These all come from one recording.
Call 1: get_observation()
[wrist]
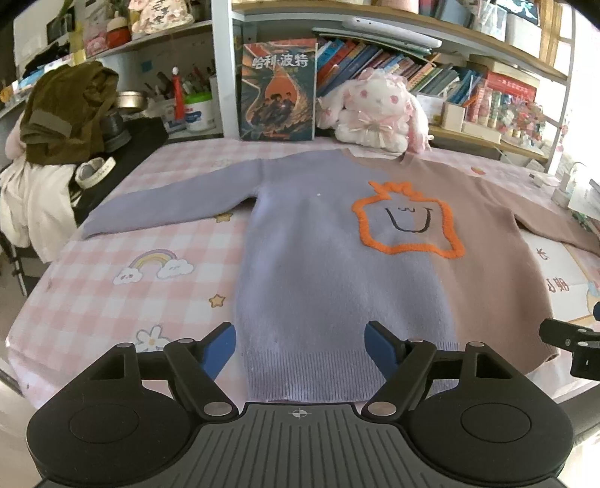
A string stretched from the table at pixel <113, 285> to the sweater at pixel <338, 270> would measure 25.1 cm.
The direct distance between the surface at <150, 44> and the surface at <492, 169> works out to 108.9 cm.
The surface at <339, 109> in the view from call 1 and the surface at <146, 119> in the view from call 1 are 48.8 cm apart.
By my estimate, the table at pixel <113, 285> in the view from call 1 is 26.7 cm from the camera.
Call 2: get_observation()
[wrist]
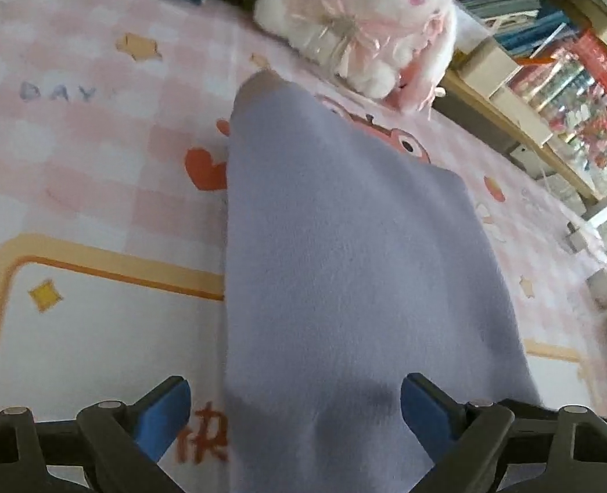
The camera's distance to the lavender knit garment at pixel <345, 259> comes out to 18.2 cm.
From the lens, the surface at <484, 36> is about 49.5 cm away.
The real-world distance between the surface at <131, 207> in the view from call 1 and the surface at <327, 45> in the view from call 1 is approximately 55.1 cm.
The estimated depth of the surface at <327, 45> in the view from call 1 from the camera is 51.8 cm.
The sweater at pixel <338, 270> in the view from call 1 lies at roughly 26.5 cm from the camera.
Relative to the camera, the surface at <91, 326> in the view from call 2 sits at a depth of 16.0 cm.
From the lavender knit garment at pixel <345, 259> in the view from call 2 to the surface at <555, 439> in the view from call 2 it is 12.0 cm.
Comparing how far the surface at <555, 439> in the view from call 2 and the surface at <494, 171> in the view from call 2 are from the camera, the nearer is the surface at <555, 439> in the view from call 2.
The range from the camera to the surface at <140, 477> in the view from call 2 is 6.4 cm.
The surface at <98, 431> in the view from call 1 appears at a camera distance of 4.2 cm.
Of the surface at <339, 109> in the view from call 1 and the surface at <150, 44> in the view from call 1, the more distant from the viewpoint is the surface at <150, 44> in the view from call 1.
